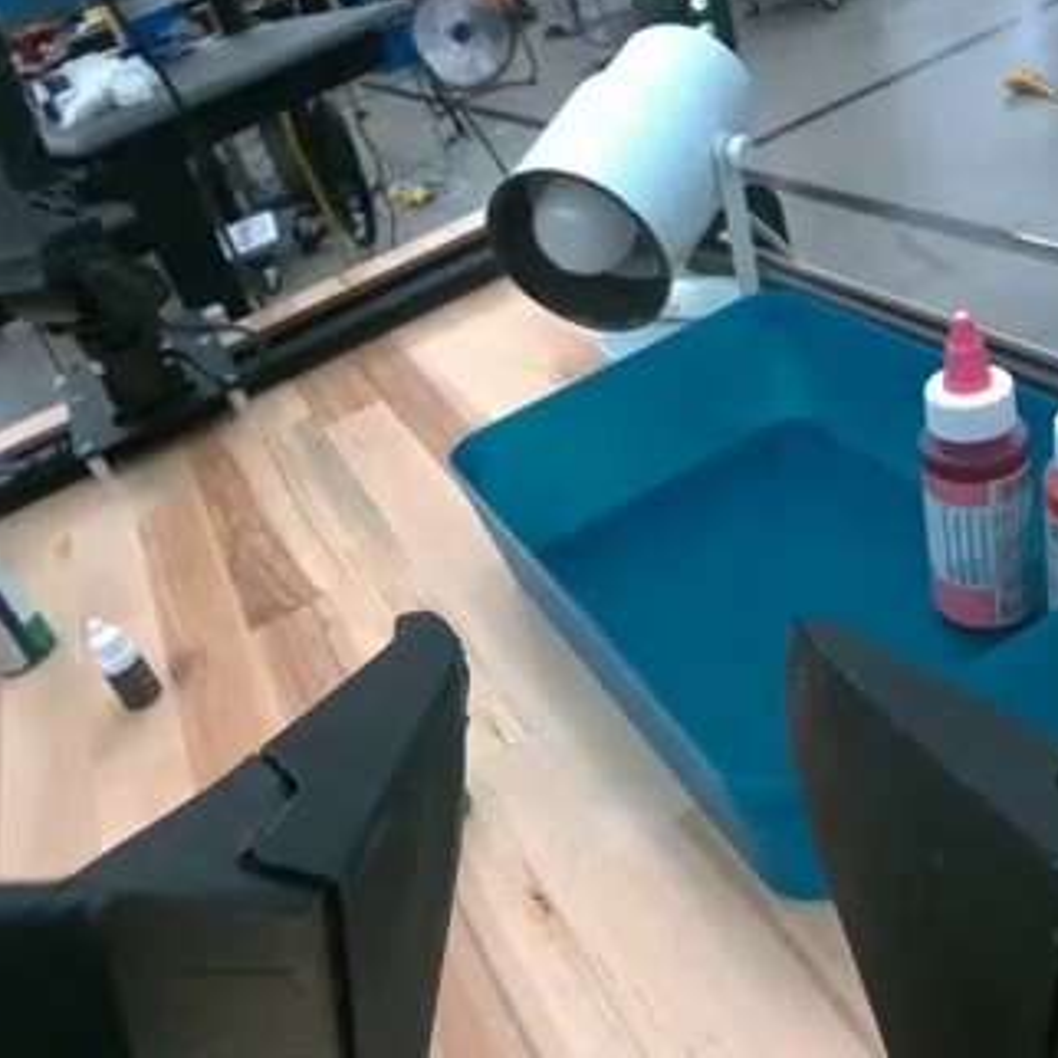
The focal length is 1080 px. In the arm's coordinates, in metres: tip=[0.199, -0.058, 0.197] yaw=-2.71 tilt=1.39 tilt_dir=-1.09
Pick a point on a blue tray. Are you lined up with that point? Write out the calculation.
Blue tray: pixel (694, 487)
Spot straight below the gripper: below the image
Error right in the image ≈ 0.015 m
Error up in the image ≈ 0.362 m
Image right, in the arm's axes = (cos(yaw), sin(yaw)) = (cos(-2.71), sin(-2.71)) = (-0.908, -0.418)
Image up, in the arm's axes = (-sin(yaw), cos(yaw)) = (0.418, -0.908)
Move = error right · image right + error up · image up = 0.015 · (-0.908, -0.418) + 0.362 · (0.418, -0.908) = (0.138, -0.335) m
New position = tip + move = (0.199, -0.058) + (0.138, -0.335) = (0.337, -0.393) m
Length of the move = √(0.138² + (-0.335)²) = 0.362 m
Lined up (within 0.02 m)? 0.362 ≥ 0.02, so no
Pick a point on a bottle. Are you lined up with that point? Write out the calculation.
Bottle: pixel (970, 455)
Spot straight below the gripper: below the image
Error right in the image ≈ 0.103 m
Error up in the image ≈ 0.220 m
Image right, in the arm's axes = (cos(yaw), sin(yaw)) = (cos(-2.71), sin(-2.71)) = (-0.908, -0.418)
Image up, in the arm's axes = (-sin(yaw), cos(yaw)) = (0.418, -0.908)
Move = error right · image right + error up · image up = 0.103 · (-0.908, -0.418) + 0.220 · (0.418, -0.908) = (-0.002, -0.243) m
New position = tip + move = (0.199, -0.058) + (-0.002, -0.243) = (0.197, -0.301) m
Length of the move = √((-0.002)² + (-0.243)²) = 0.243 m
Lined up (within 0.02 m)? 0.243 ≥ 0.02, so no
